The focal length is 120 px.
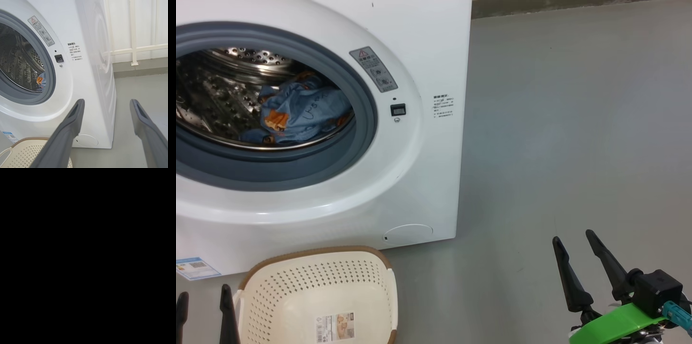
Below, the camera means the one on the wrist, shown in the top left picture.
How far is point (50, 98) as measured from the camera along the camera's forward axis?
1.490 feet

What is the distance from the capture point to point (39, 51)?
35.3 cm

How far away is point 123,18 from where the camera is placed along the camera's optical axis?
911 millimetres

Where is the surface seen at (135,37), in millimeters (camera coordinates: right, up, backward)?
(445, 408, -932)

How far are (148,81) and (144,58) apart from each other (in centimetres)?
33.2

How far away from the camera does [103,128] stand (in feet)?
1.437

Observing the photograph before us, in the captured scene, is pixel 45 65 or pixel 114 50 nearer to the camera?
pixel 45 65

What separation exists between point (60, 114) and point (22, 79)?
13.05 inches

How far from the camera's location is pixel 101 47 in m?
0.432

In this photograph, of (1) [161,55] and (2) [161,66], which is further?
(1) [161,55]

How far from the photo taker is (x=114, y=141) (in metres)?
0.552

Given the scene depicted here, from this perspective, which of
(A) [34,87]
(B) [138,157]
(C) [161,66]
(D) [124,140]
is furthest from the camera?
(C) [161,66]

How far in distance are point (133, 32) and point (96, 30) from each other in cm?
70.7

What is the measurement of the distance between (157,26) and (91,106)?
94.6cm

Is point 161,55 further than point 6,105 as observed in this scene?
Yes

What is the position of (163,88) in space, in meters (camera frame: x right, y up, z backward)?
(0.589, -0.033, -0.763)

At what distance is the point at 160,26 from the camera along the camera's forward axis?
0.876 meters

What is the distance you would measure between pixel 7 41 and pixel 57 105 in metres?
0.457

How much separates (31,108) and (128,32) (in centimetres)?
93.8

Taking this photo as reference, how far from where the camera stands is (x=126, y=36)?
98.0 centimetres

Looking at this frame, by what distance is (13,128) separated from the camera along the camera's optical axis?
1.995ft

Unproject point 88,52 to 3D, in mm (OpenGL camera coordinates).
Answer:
(13, 83, -303)

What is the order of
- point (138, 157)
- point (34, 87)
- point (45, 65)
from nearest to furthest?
point (45, 65) < point (138, 157) < point (34, 87)
